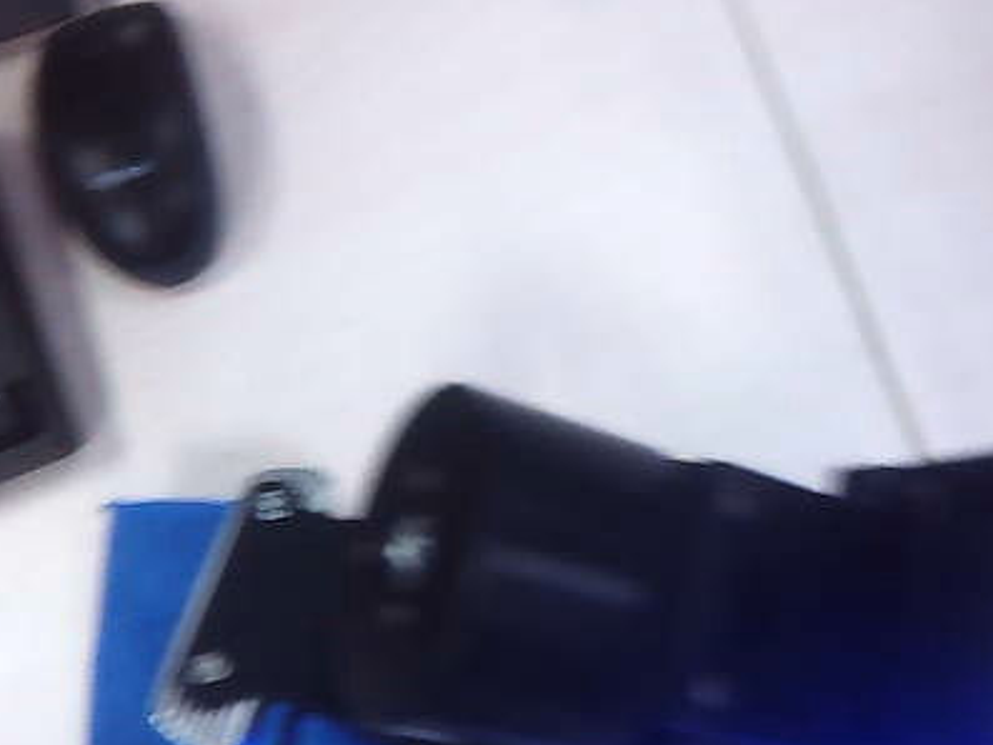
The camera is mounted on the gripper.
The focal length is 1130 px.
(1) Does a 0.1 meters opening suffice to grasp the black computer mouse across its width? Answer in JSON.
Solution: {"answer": true}
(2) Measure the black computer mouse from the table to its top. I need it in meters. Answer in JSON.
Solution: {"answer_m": 0.034}
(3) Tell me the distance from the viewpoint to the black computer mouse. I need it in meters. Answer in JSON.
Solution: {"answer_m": 0.396}
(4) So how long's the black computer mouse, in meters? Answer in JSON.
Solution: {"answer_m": 0.103}
